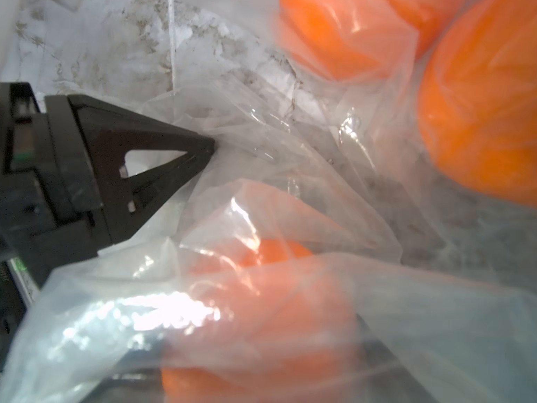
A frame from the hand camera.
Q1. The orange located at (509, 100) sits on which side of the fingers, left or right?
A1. Right

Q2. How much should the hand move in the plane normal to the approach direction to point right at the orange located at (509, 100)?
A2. Right by 6.8 centimeters, up by 8.0 centimeters

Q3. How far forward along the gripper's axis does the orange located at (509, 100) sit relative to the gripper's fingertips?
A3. 0.6 centimeters

